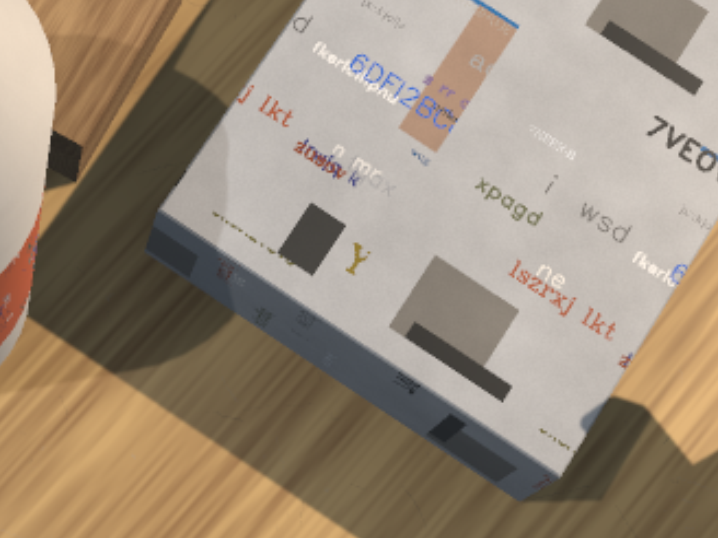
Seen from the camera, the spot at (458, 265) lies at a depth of 79.6 cm.
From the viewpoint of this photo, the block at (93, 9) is 80.9 cm away.
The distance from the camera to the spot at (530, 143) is 81.0 cm.
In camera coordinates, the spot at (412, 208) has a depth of 79.8 cm.
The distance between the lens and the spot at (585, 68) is 82.0 cm.
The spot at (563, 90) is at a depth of 81.6 cm.
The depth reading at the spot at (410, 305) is 79.0 cm.
